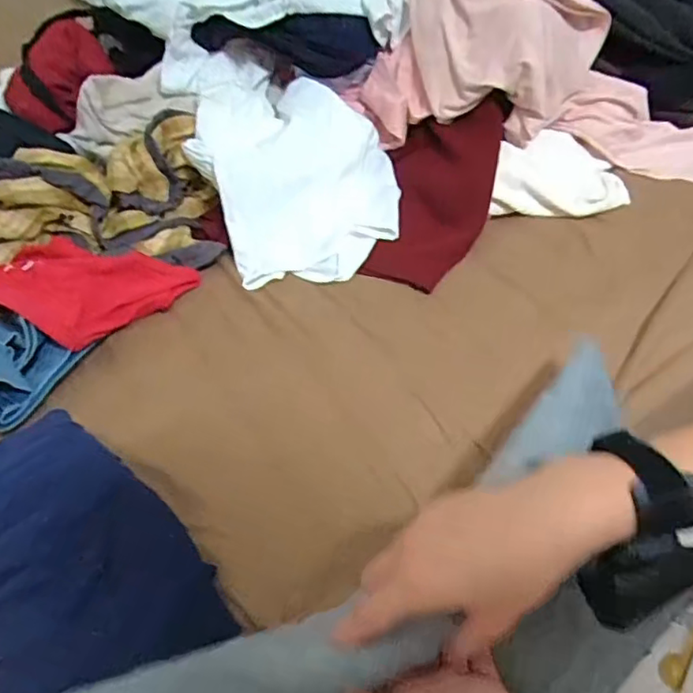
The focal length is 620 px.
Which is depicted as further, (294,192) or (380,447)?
(294,192)

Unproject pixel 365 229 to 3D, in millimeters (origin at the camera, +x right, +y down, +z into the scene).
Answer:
(21, -130, 686)

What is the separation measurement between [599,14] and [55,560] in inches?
30.41

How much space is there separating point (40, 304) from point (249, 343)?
0.211 m

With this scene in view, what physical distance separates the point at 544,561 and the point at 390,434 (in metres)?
0.219

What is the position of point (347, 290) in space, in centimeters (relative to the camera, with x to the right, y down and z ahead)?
(0.1, -5.9, 64.7)

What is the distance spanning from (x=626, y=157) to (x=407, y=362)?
1.300 ft

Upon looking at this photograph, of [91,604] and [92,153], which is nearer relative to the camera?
[91,604]

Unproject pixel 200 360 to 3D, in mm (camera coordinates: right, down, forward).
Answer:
(-145, 14, 610)

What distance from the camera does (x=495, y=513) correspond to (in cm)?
33.6

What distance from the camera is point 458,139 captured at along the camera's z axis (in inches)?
27.98

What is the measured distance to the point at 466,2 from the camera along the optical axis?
675 mm

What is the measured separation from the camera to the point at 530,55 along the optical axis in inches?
25.59

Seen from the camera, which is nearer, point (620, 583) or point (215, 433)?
point (620, 583)

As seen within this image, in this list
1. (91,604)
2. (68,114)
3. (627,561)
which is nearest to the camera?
(627,561)

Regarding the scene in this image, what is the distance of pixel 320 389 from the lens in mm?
566

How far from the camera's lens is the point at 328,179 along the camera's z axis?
2.285 ft

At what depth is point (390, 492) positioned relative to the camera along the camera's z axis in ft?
1.616

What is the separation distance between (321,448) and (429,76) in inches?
17.92

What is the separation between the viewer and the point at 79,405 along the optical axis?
1.850 ft

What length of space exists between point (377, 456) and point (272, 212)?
0.986 feet

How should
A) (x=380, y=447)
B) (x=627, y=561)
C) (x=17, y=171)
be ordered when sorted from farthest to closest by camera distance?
(x=17, y=171) → (x=380, y=447) → (x=627, y=561)

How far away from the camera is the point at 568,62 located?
71.6 centimetres
